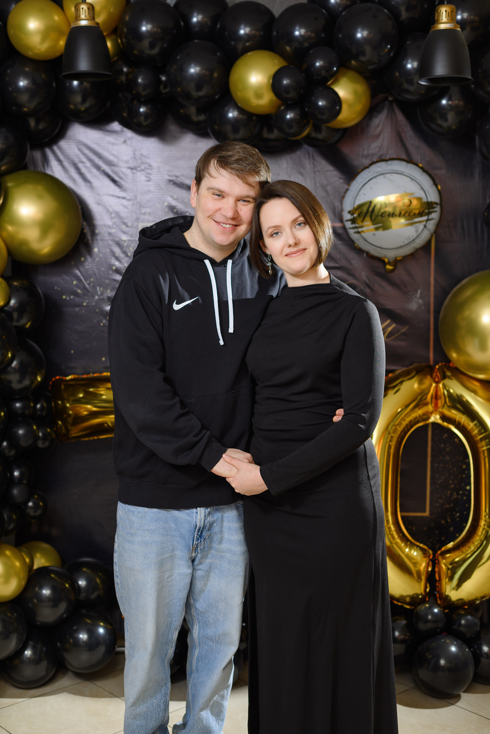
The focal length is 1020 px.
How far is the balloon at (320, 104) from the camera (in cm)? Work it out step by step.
Edge pixels: (322, 85), (322, 123)
True size ≈ 12.9 cm
Apparent size = 123 − 85 = 38 px
Distance = focal length × true size ÷ apparent size = 1020 × 12.9 ÷ 38 = 346.3 cm
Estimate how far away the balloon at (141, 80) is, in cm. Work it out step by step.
Edge pixels: (143, 65), (143, 100)
True size ≈ 11.9 cm
Apparent size = 100 − 65 = 35 px
Distance = focal length × true size ÷ apparent size = 1020 × 11.9 ÷ 35 = 346.8 cm
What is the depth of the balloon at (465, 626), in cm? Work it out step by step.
Edge pixels: (465, 608), (465, 640)
True size ≈ 11.3 cm
Apparent size = 640 − 608 = 32 px
Distance = focal length × true size ÷ apparent size = 1020 × 11.3 ÷ 32 = 360.2 cm
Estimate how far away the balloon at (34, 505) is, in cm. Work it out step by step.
Edge pixels: (43, 496), (26, 517)
True size ≈ 10.1 cm
Apparent size = √((43 − 26)² + (517 − 496)²) = 27 px
Distance = focal length × true size ÷ apparent size = 1020 × 10.1 ÷ 27 = 381.6 cm
